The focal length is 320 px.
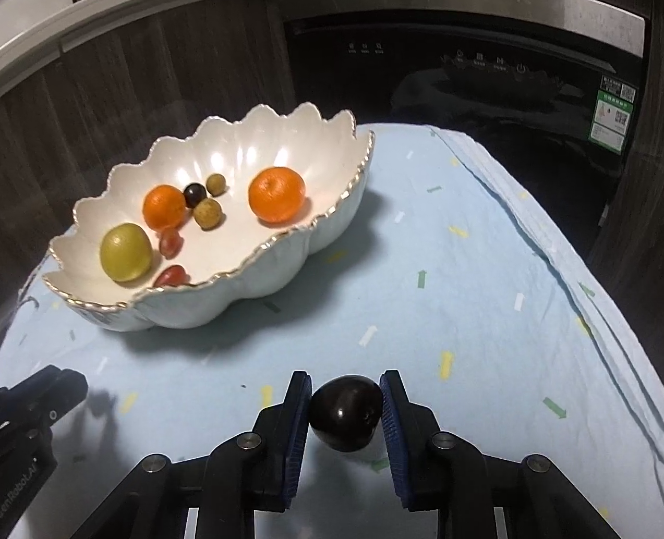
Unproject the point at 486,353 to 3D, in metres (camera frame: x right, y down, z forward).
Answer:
(0.083, 0.045, 0.155)

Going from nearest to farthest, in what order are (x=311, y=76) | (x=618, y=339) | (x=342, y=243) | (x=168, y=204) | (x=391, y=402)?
(x=391, y=402)
(x=618, y=339)
(x=342, y=243)
(x=168, y=204)
(x=311, y=76)

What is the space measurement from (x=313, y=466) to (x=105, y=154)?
56.6cm

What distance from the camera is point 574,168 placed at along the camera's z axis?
29.9 centimetres

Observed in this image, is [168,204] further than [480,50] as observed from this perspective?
No

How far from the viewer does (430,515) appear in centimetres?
10.3

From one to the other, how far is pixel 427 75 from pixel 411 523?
48.6 centimetres

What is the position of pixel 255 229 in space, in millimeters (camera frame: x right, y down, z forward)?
(-63, -33, 258)

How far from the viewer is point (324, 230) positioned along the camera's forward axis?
0.585 feet

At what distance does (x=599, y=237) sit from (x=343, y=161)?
34.5cm

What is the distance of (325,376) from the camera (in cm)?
16.4

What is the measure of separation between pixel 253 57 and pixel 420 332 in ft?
2.050

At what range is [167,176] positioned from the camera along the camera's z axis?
0.317 metres

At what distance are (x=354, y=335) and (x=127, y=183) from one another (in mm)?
295

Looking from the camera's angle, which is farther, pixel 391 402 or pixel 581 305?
pixel 581 305

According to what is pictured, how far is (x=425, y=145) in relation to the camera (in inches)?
12.92

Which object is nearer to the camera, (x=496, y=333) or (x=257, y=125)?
(x=496, y=333)

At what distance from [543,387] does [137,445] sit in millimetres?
229

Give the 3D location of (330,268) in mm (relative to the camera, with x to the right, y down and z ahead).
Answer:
(-1, -1, 222)

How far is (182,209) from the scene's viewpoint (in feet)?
0.905

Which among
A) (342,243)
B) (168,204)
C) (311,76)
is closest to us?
(342,243)

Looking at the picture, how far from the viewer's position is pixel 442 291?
0.630 ft

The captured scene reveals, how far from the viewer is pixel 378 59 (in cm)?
41.7
